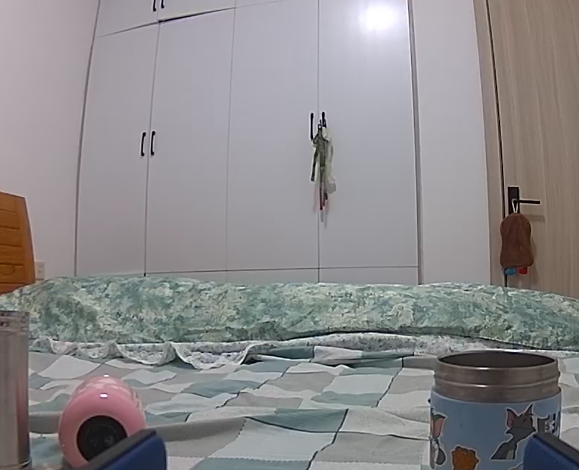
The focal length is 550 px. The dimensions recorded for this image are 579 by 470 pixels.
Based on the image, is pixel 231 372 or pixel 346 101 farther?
pixel 346 101

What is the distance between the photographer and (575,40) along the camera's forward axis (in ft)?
7.332

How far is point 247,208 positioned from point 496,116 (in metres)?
1.202

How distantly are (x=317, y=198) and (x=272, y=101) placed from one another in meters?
0.527

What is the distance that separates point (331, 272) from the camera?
2.397 meters

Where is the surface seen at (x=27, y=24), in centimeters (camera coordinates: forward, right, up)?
(233.9, -129.5, 106.0)

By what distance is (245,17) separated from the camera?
264.8 centimetres

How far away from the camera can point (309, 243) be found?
243.6 cm

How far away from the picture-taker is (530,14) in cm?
229.9

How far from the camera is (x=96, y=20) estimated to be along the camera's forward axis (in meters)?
2.899

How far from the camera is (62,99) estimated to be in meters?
2.662

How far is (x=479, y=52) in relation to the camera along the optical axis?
2.342m

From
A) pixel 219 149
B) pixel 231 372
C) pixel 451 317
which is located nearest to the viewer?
pixel 231 372

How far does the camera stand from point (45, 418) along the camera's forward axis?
546 mm

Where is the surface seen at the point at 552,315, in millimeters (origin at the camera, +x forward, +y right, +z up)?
(1093, 573, -167)

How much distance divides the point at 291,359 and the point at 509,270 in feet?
4.725

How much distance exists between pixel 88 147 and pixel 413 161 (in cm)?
169.5

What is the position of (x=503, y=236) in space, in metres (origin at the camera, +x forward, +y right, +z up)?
(2.200, 0.900, 0.009)

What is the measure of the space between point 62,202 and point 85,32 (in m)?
0.993

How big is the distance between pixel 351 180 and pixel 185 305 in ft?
4.060

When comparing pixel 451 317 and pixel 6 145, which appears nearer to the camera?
pixel 451 317

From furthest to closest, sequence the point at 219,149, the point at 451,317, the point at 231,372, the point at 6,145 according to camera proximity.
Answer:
the point at 219,149 > the point at 6,145 > the point at 451,317 > the point at 231,372

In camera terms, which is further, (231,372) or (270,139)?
(270,139)
